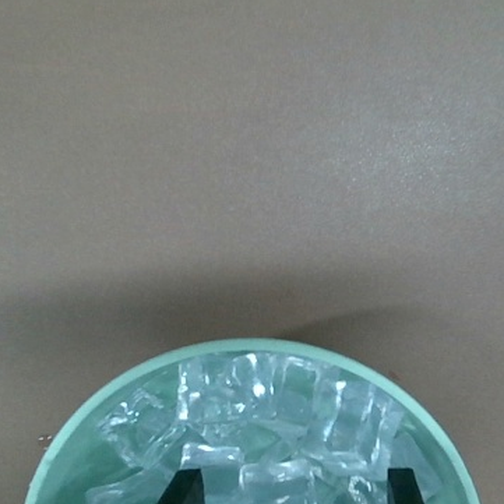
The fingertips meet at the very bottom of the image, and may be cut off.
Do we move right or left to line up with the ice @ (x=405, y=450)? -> Hmm, right.
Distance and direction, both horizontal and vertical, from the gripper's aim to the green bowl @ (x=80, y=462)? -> It needs 0.064 meters to the left and 0.010 meters up.
